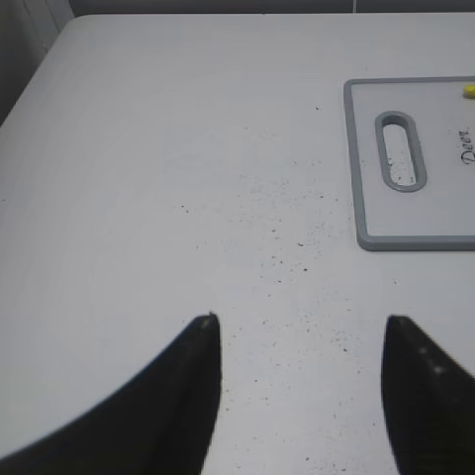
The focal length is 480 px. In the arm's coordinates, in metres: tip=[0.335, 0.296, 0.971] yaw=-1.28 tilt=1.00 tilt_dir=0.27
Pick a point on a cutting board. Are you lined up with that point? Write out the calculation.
Cutting board: at (447, 238)
Going straight down, the gripper lands: below the picture
Gap right in the picture: about 0.130 m
Gap up in the picture: about 0.184 m
Picture right, in the arm's axes = (cos(yaw), sin(yaw)) = (cos(-1.28), sin(-1.28)) = (0.287, -0.958)
Picture up, in the arm's axes = (-sin(yaw), cos(yaw)) = (0.958, 0.287)
Move = gap right * picture right + gap up * picture up = 0.130 * (0.287, -0.958) + 0.184 * (0.958, 0.287) = (0.214, -0.072) m
New position = tip + move = (0.335, 0.296) + (0.214, -0.072) = (0.549, 0.224) m
Distance to move = sqrt(0.214^2 + (-0.072)^2) = 0.226 m
Lined up (within 0.02 m)? 0.226 >= 0.02, so no
